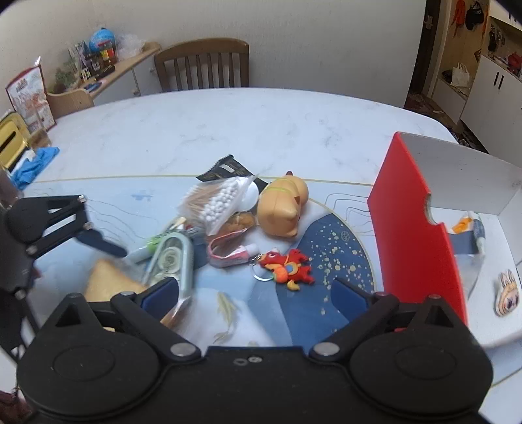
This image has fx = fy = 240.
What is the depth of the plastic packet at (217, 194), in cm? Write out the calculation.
Physical size ≈ 6.5 cm
Opposite edges: (192, 224), (233, 177)
Size in the image = √((233 - 192)² + (224 - 177)²) = 62 px
Distance = focal length × physical size / size in the image = 240 × 6.5 / 62 = 25.2 cm
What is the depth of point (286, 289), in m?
0.23
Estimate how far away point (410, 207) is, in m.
0.18
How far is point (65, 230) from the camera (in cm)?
16.5
